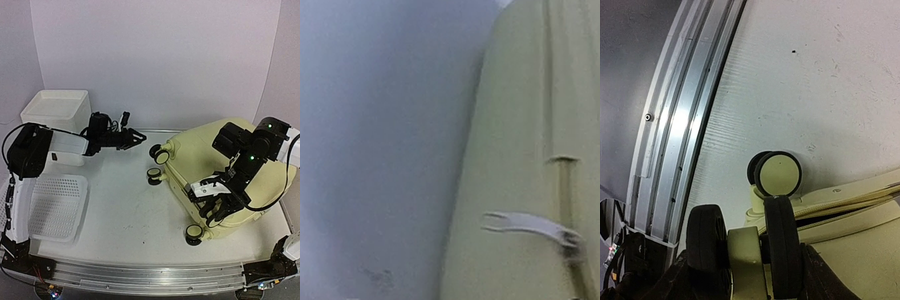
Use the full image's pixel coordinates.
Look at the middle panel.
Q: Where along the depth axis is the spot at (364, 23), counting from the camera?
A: Around 342mm.
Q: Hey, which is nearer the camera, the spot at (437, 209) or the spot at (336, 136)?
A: The spot at (336, 136).
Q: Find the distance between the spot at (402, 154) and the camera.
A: It's about 318mm away.
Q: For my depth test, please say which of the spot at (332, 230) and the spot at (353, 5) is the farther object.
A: The spot at (353, 5) sits farther back.
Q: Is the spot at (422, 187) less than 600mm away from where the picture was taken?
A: yep
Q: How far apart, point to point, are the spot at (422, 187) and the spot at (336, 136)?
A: I get 74mm.
